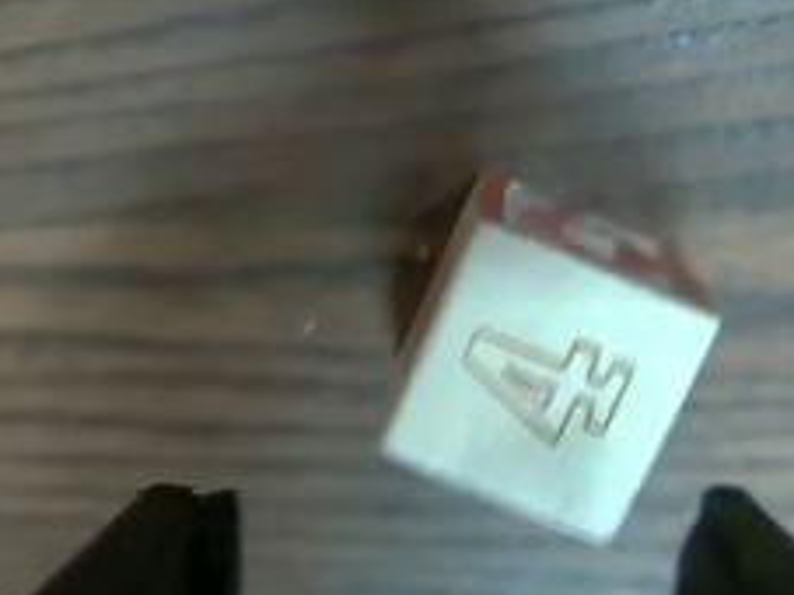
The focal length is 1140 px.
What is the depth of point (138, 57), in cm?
15.4
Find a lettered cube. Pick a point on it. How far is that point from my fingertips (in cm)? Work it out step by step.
Where the fingertips would meet: at (409, 553), depth: about 9.5 cm
Lettered cube: at (568, 320), depth: about 12.5 cm
Forward = object depth - fingertip depth = 12.5 - 9.5 = 3.0 cm
Right of the fingertips: about 1.7 cm
Down from the fingertips: about -1.5 cm
Total distance = sqrt(forward^2 + right^2 + down^2) = sqrt(3.0^2 + 1.7^2 + (-1.5)^2) = 3.8 cm
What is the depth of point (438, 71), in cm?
15.2
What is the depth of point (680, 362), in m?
0.125
